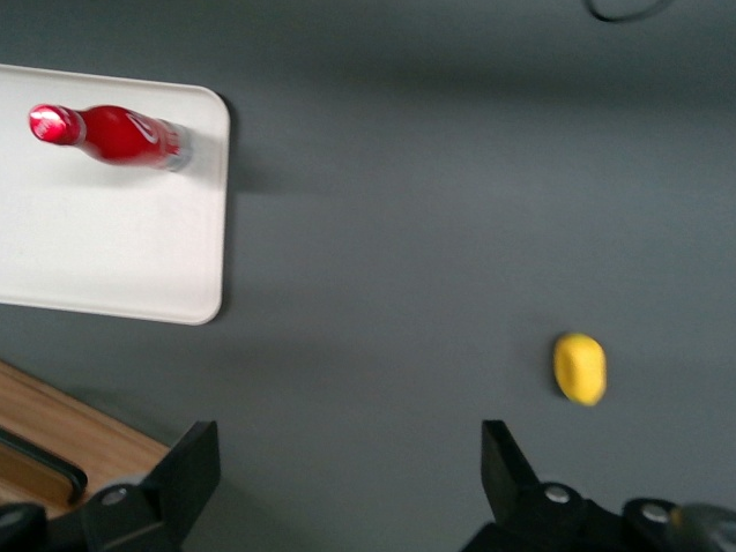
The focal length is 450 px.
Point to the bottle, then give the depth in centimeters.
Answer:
(114,134), 37.2 centimeters

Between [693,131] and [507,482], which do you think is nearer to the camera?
[507,482]

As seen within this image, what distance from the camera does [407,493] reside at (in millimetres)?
569

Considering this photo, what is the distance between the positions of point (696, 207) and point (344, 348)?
438 millimetres

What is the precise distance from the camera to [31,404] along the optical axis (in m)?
0.501

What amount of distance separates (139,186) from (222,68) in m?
0.161

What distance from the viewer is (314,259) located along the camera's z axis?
51.7cm

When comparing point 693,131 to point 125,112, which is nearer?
point 125,112

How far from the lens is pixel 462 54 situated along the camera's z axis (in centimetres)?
47.6

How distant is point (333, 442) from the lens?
0.557 metres

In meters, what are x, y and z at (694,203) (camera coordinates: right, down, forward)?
(0.375, -0.083, 0.502)

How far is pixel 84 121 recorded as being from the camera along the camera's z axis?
34.6 cm

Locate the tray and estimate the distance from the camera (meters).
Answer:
[103,254], 0.516 meters

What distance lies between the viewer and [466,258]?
0.515m

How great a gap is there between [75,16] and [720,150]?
2.358 feet

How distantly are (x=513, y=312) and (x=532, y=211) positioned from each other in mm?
119

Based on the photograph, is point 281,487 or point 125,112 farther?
point 281,487

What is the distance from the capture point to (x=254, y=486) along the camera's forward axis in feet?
1.866

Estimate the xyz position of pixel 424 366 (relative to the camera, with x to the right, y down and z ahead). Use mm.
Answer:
(69, 110, 538)
